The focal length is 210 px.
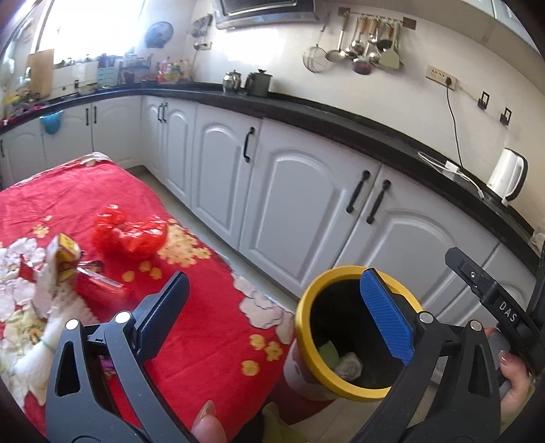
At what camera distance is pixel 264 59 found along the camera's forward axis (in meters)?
1.093

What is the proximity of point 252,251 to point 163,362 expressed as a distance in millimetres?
733

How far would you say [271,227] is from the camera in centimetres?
75.6

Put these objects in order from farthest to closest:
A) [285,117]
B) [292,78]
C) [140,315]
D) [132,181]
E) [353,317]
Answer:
[292,78], [285,117], [353,317], [132,181], [140,315]

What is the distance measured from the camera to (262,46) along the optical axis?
1.058 metres

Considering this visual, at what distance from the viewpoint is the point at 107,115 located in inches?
39.61

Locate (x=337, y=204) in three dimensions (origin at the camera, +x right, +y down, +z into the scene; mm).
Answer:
(181, -34, 565)

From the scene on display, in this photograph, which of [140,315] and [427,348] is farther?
[140,315]

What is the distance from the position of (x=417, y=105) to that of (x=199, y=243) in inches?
41.17

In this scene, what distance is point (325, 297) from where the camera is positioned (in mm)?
387

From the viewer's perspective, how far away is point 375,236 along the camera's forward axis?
0.517m

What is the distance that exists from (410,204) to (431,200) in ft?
0.184

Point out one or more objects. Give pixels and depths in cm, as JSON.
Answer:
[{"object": "round bin", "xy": [308, 344], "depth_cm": 24.8}, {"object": "red flowery cloth", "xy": [204, 327], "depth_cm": 18.9}]

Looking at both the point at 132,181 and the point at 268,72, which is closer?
the point at 132,181

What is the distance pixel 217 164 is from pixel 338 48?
0.889m

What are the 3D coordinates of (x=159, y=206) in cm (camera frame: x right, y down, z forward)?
(-19.7, -1.9, 32.7)

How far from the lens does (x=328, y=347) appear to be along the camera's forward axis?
1.516 ft

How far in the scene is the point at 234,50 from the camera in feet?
3.913
